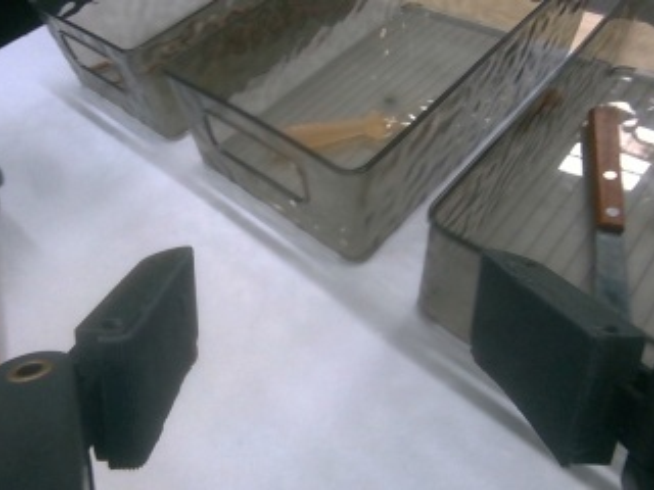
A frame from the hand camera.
point (23, 399) depth value: 5.5 centimeters
Distance (point (178, 58), point (58, 317)): 17.3 centimeters
further back: point (466, 250) or point (499, 172): point (499, 172)
proximity winner point (178, 58) vs point (540, 362): point (540, 362)
spatial distance point (466, 250) to point (499, 172): 7.7 centimeters
point (62, 250) camera distance: 28.2 centimeters
